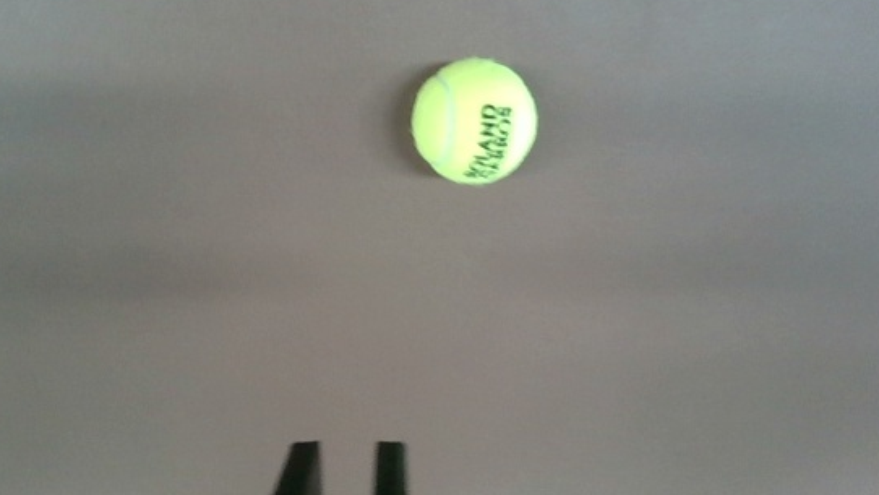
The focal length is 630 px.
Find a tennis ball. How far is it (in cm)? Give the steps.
Position in the image: (475, 106)
Edge pixels: (474, 59), (474, 184)
Size in the image = 184 - 59 = 125 px
Actual size ≈ 6.6 cm
Depth = focal length · actual size / size in the image = 630 · 6.6 / 125 = 33.3 cm
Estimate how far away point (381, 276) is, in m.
0.41
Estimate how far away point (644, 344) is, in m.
0.44
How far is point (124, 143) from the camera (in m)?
0.38
